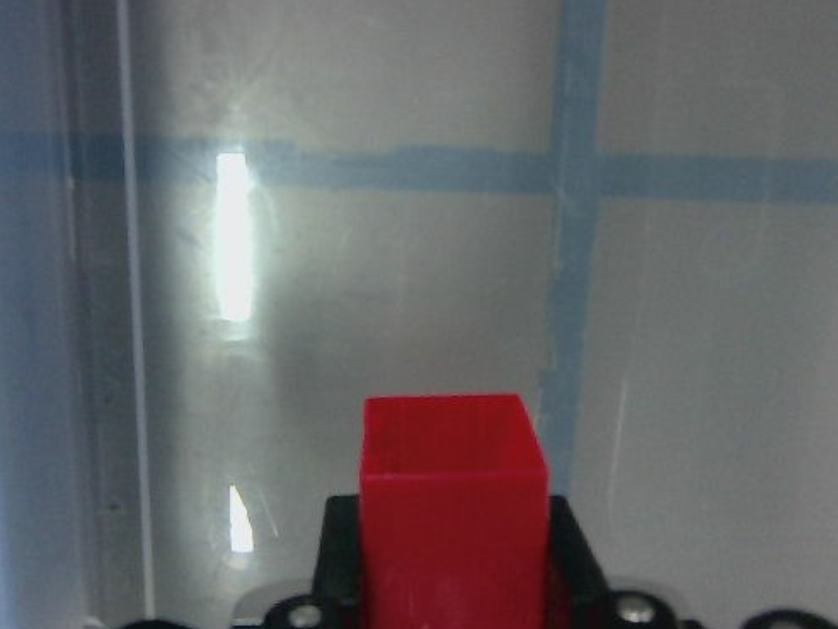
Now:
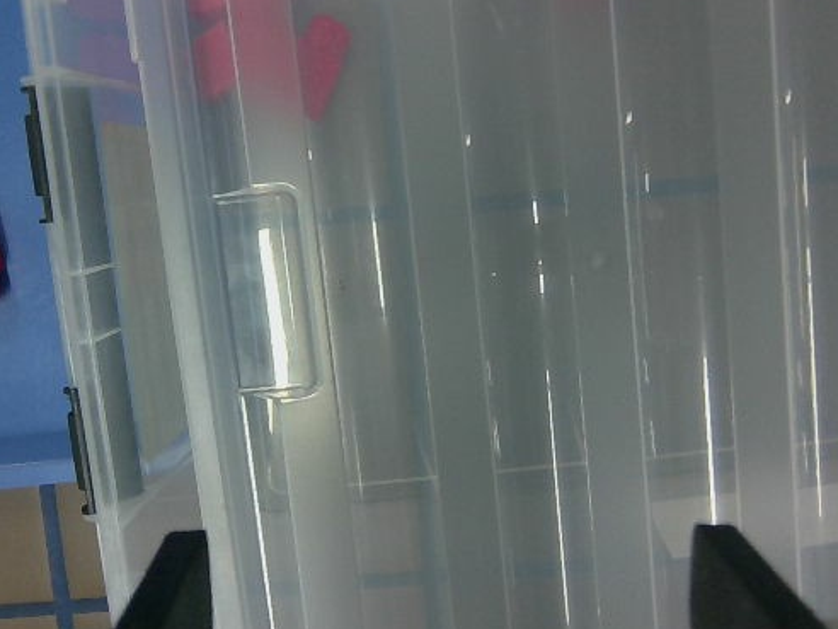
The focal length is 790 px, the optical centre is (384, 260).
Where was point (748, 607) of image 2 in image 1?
on the gripper
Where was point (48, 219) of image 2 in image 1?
out of view
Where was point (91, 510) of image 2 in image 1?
out of view
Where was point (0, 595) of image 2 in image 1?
out of view
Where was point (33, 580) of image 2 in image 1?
out of view
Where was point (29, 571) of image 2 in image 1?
out of view
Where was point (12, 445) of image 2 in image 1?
out of view
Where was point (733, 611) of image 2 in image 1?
on the gripper
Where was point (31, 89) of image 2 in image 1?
out of view
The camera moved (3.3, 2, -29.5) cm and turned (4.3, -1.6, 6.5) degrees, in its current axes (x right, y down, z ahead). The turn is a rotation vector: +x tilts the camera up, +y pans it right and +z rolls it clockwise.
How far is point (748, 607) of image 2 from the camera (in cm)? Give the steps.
Same point in image 1: it moves with the camera, so can't triangulate
Depth by eye ≈ 12.1 cm
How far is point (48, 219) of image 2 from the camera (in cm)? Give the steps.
Same point in image 1: out of view, so can't triangulate
Depth by eye ≈ 29.9 cm
